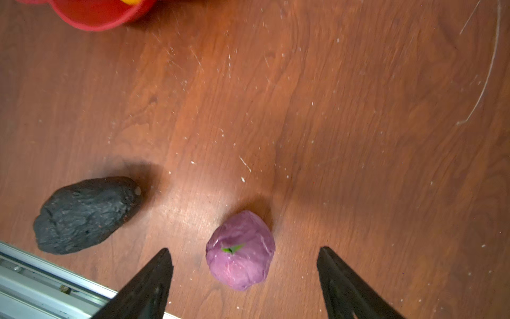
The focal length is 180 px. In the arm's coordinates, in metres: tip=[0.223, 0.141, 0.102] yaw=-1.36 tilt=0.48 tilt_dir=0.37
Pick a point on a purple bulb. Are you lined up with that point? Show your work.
Purple bulb: at (239, 250)
Where the gripper would land: (249, 218)
Error right in the image ~ -0.007 m
Error up in the image ~ -0.018 m
Image right, in the arm's axes = (cos(yaw), sin(yaw)) = (cos(-1.36), sin(-1.36)) = (0.209, -0.978)
Image up, in the arm's axes = (-sin(yaw), cos(yaw)) = (0.978, 0.209)
Move = error right * image right + error up * image up = -0.007 * (0.209, -0.978) + (-0.018) * (0.978, 0.209) = (-0.019, 0.003) m
New position = tip + move = (0.223, 0.141) + (-0.019, 0.003) = (0.204, 0.144) m
Distance to move = sqrt((-0.019)**2 + 0.003**2) = 0.019 m
Lined up (within 0.02 m)? 0.019 < 0.02, so yes
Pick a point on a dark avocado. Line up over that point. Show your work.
Dark avocado: at (85, 214)
Where the gripper would land: (249, 218)
Error right in the image ~ -0.138 m
Error up in the image ~ 0.005 m
Image right, in the arm's axes = (cos(yaw), sin(yaw)) = (cos(-1.36), sin(-1.36)) = (0.209, -0.978)
Image up, in the arm's axes = (-sin(yaw), cos(yaw)) = (0.978, 0.209)
Move = error right * image right + error up * image up = -0.138 * (0.209, -0.978) + 0.005 * (0.978, 0.209) = (-0.024, 0.136) m
New position = tip + move = (0.223, 0.141) + (-0.024, 0.136) = (0.199, 0.277) m
Distance to move = sqrt((-0.024)**2 + 0.136**2) = 0.138 m
Lined up before the move (within 0.02 m)? 0.138 >= 0.02, so no
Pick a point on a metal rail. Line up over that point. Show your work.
Metal rail: at (41, 276)
Where the gripper would land: (249, 218)
Error right in the image ~ -0.257 m
Error up in the image ~ -0.086 m
Image right, in the arm's axes = (cos(yaw), sin(yaw)) = (cos(-1.36), sin(-1.36)) = (0.209, -0.978)
Image up, in the arm's axes = (-sin(yaw), cos(yaw)) = (0.978, 0.209)
Move = error right * image right + error up * image up = -0.257 * (0.209, -0.978) + (-0.086) * (0.978, 0.209) = (-0.138, 0.233) m
New position = tip + move = (0.223, 0.141) + (-0.138, 0.233) = (0.085, 0.374) m
Distance to move = sqrt((-0.138)**2 + 0.233**2) = 0.271 m
Lined up before the move (within 0.02 m)? 0.271 >= 0.02, so no
